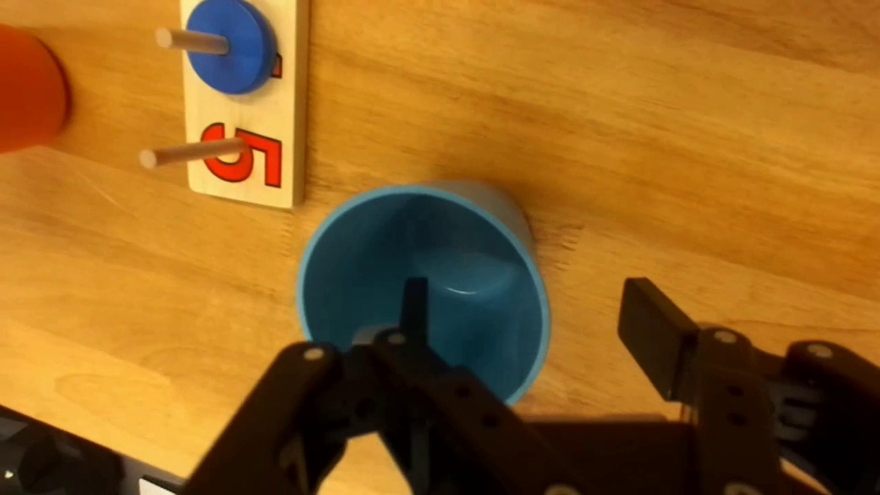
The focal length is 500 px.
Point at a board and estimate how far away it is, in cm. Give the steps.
Position in the image: (258, 176)
Endpoints: (185, 101), (306, 104)
Size in pixels = sqrt((306 - 185)**2 + (104 - 101)**2) = 121 px
Physical size ~ 5.7 cm
Depth = focal length * physical size / size in pixels = 500 * 5.7 / 121 = 23.6 cm
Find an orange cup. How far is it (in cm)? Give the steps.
Position in the image: (31, 78)
Endpoints: (34, 36), (34, 144)
Size in pixels = 144 - 36 = 108 px
Physical size ~ 5.2 cm
Depth = focal length * physical size / size in pixels = 500 * 5.2 / 108 = 24.1 cm
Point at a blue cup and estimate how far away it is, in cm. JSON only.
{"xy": [441, 231], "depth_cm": 23.2}
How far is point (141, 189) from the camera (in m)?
0.264
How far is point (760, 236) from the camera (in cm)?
20.1
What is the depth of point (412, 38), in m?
0.211
